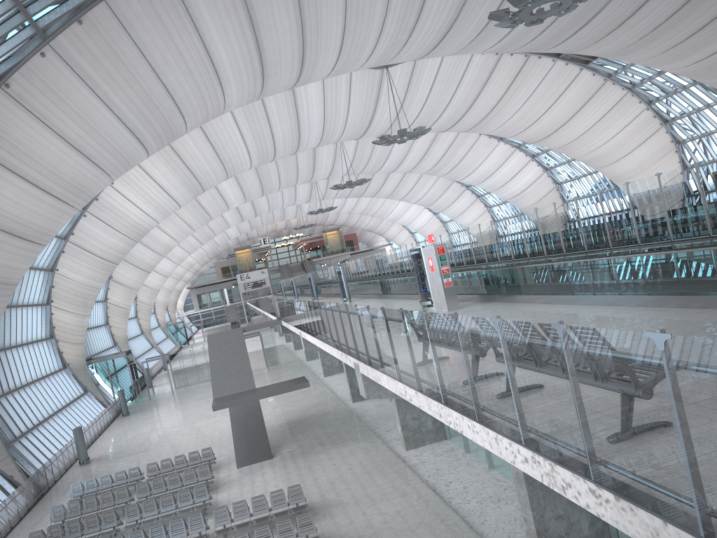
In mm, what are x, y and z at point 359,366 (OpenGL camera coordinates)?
(20, -1832, -11646)

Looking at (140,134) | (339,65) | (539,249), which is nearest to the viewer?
(539,249)

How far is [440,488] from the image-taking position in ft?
58.8

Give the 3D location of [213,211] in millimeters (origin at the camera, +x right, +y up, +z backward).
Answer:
(-14678, 5836, -62730)

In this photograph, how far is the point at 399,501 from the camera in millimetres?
17428

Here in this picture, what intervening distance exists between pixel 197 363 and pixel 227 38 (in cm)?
3065

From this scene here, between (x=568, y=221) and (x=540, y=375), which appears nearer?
(x=540, y=375)

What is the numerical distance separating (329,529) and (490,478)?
4.87 metres

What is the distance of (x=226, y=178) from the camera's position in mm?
47720

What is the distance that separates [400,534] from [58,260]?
1283 inches

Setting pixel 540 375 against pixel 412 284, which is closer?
pixel 540 375

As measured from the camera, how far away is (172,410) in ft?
136

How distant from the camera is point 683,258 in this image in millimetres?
9477

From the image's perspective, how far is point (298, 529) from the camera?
50.7 ft

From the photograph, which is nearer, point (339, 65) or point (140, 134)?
point (140, 134)

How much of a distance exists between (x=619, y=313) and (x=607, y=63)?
38952mm

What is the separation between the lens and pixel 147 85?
79.7 ft

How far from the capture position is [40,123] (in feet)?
74.1

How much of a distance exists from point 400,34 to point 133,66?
12595 mm

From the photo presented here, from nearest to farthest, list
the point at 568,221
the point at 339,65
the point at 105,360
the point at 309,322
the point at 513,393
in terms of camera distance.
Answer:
the point at 513,393 → the point at 568,221 → the point at 309,322 → the point at 339,65 → the point at 105,360

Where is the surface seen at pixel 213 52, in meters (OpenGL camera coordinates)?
(-5.80, 8.63, -24.80)

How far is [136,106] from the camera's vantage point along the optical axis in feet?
81.4

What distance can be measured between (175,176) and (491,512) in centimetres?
3312
